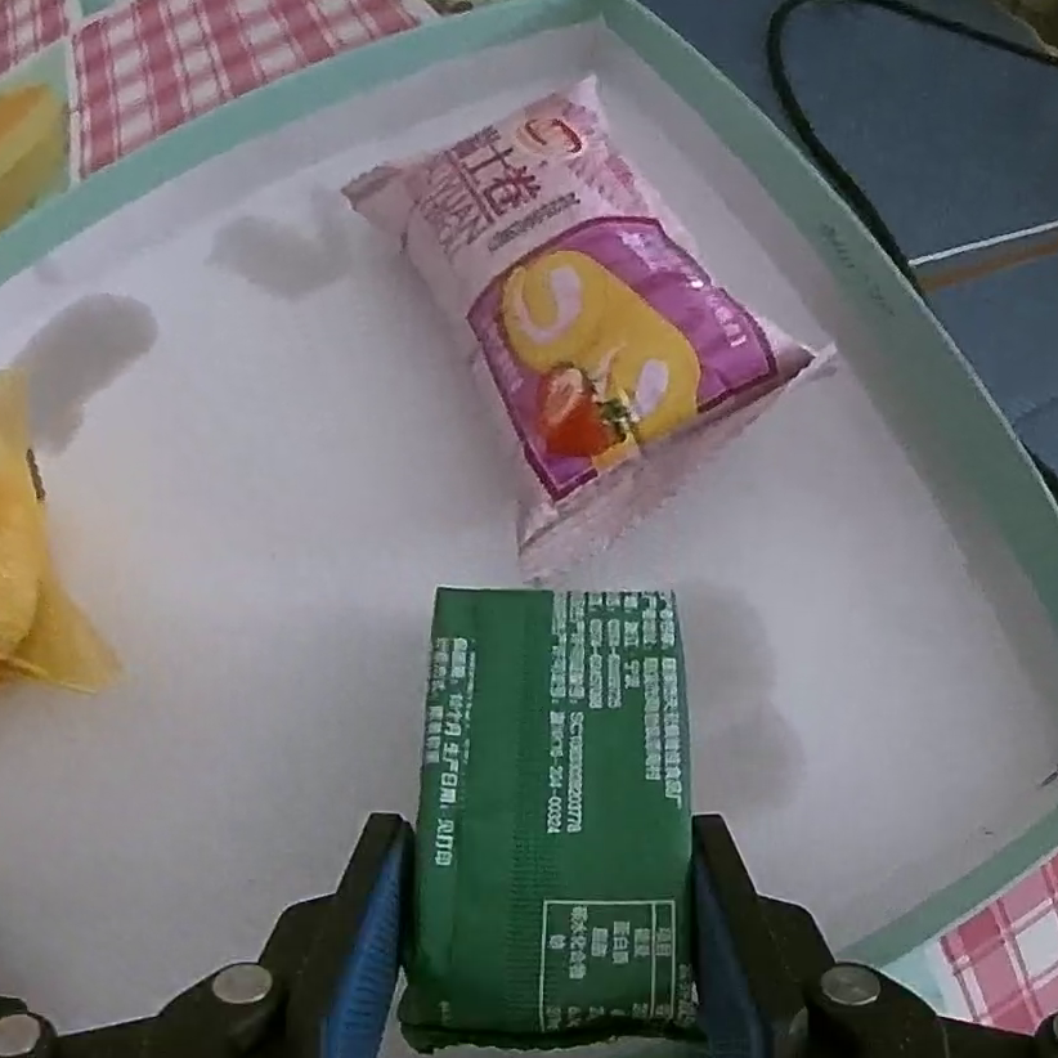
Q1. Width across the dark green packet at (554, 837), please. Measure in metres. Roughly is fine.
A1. 0.04 metres

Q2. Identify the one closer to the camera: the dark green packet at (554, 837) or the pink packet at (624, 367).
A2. the dark green packet

